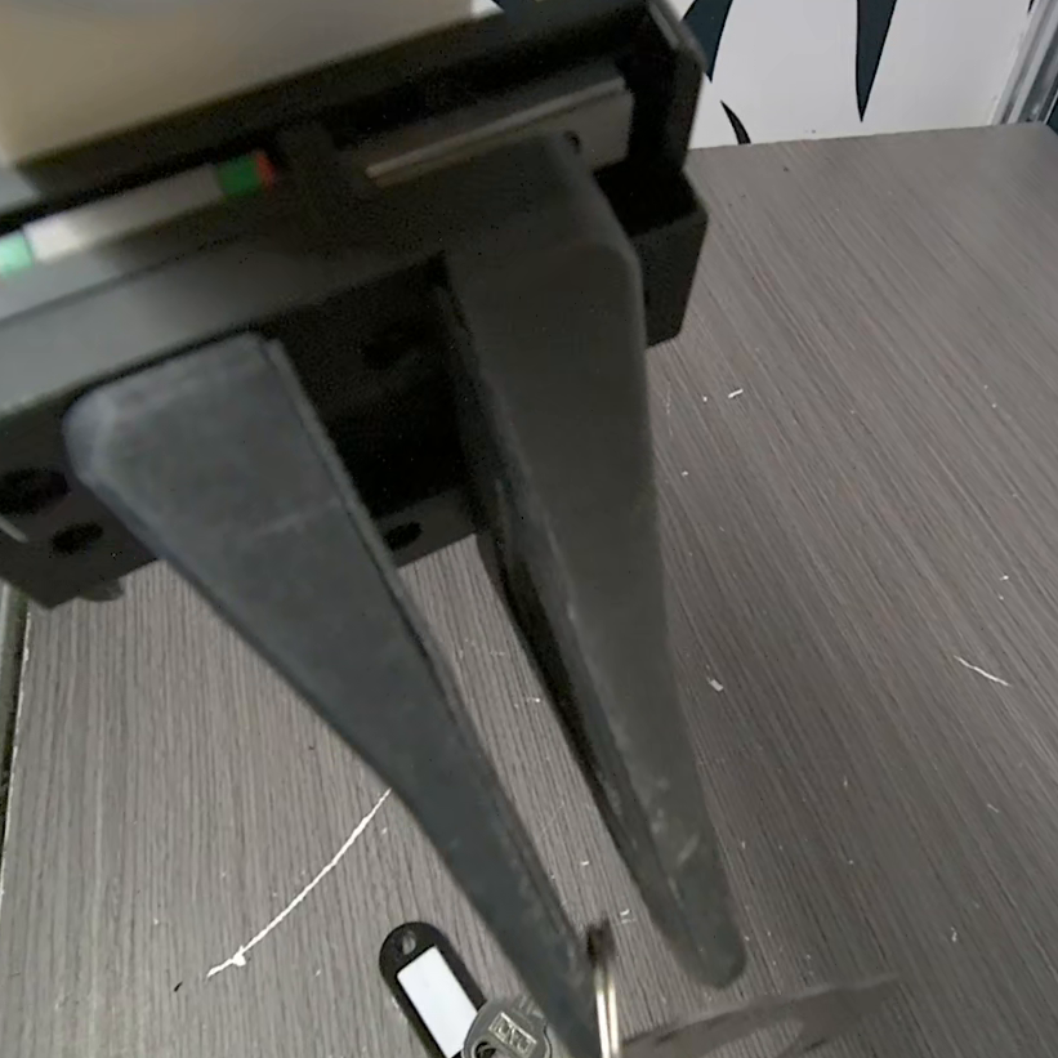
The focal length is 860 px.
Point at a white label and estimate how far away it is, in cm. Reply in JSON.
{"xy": [427, 978], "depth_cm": 27.8}
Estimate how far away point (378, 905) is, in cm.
29.3
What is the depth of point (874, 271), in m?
0.556
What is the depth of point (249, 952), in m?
0.281
